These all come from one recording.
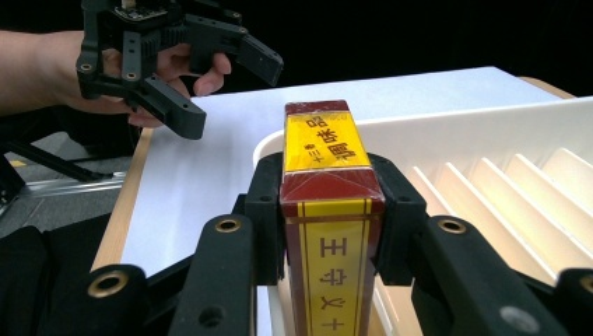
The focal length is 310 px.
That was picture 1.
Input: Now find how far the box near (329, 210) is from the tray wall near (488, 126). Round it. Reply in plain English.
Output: Roughly 6 inches.
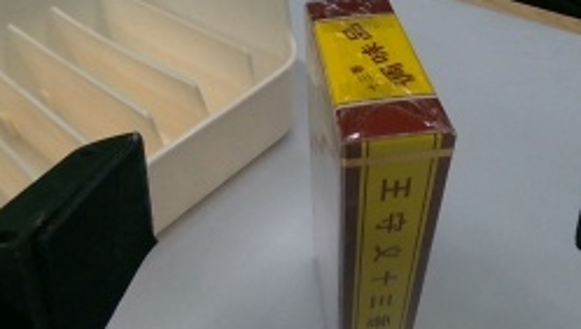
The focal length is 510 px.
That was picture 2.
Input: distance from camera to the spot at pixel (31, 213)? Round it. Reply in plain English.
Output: Roughly 3 inches.
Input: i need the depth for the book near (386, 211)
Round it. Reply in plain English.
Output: Its depth is about 4 inches.
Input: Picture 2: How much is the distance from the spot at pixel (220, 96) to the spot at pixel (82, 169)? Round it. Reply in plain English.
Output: Best guess: 7 inches.
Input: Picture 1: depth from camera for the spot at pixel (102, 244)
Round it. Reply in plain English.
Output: I'd estimate 9 inches.
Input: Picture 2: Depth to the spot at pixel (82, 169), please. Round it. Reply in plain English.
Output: About 3 inches.
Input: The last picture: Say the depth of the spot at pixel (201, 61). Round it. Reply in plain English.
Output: Depth: 10 inches.
